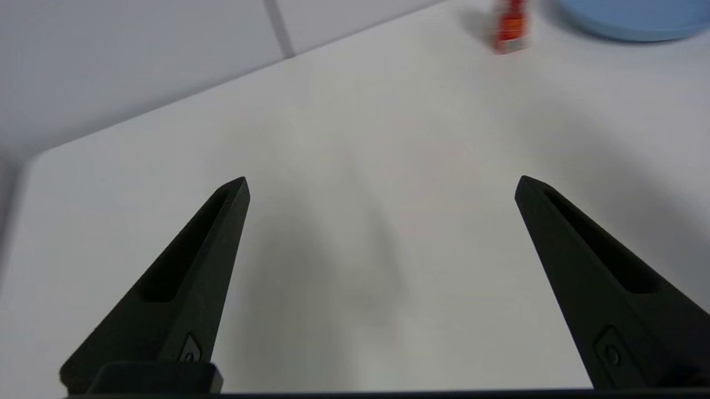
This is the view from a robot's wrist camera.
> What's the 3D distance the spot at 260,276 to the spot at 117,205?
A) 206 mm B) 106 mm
A
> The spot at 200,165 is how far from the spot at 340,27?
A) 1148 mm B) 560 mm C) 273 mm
C
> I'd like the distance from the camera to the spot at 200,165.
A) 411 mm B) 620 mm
A
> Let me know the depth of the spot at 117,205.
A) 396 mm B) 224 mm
A
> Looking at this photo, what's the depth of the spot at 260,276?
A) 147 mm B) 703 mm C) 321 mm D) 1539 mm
C
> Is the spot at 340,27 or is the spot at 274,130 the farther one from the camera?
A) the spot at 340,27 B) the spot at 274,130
A
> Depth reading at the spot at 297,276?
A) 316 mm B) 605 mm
A
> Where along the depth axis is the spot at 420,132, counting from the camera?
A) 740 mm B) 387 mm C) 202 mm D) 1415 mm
B
